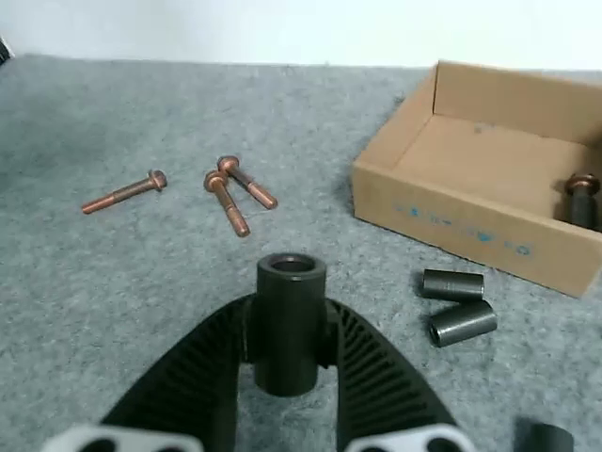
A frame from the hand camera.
The distance from the camera to the spot at (157, 129) is 45.3 cm.
The Euclidean distance from the spot at (500, 89) to the black cylindrical metal sleeve located at (291, 277) measures 30.7 cm.
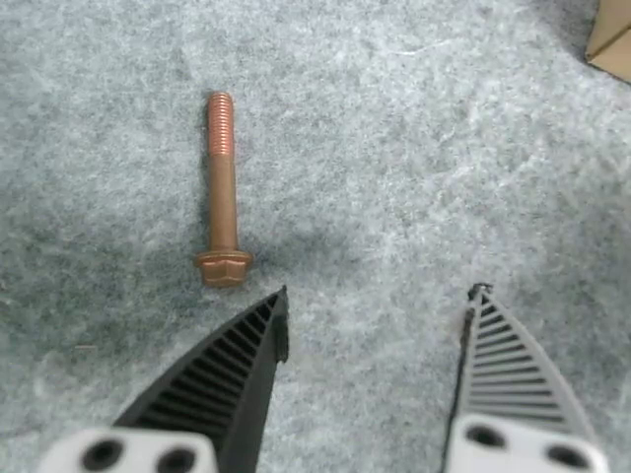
The distance from the camera to the spot at (141, 245) is 16.0 cm.
The Euclidean distance from the spot at (126, 248) to the copper bolt located at (223, 187) measures 4.0 cm.
